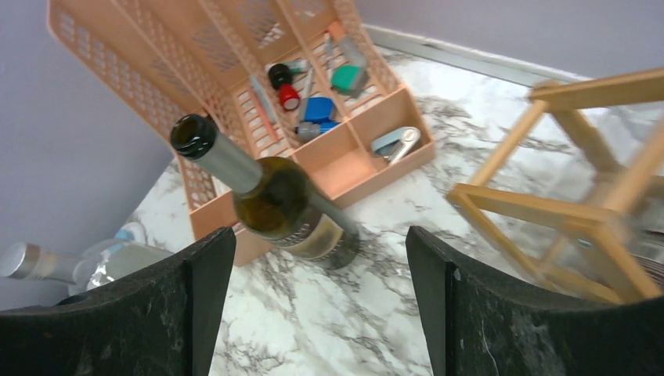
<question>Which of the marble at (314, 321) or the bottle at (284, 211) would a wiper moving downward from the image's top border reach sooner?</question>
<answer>The bottle</answer>
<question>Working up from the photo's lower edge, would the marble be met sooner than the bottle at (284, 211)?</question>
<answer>Yes</answer>
